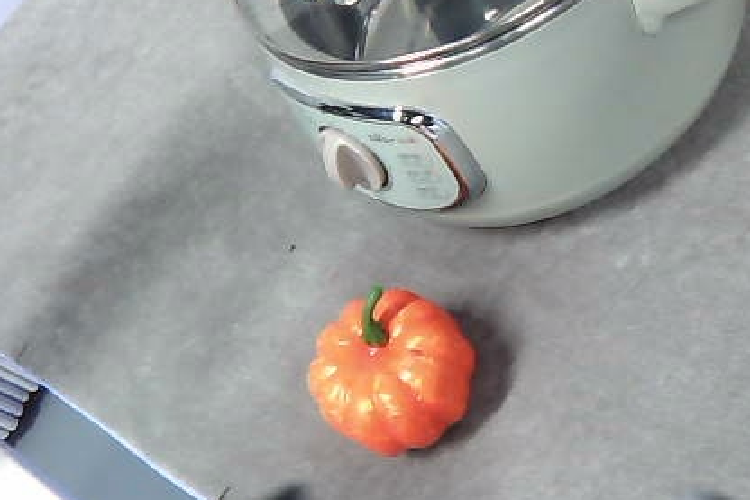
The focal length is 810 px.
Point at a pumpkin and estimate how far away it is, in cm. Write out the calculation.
Position in the image: (390, 370)
Opposite edges: (336, 430), (451, 316)
Apparent size = sqrt((451 - 336)^2 + (430 - 316)^2) = 162 px
True size ≈ 7.8 cm
Depth = focal length * true size / apparent size = 810 * 7.8 / 162 = 39.0 cm
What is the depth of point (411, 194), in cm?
40.1
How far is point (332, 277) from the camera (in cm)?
49.0
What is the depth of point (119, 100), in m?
0.65
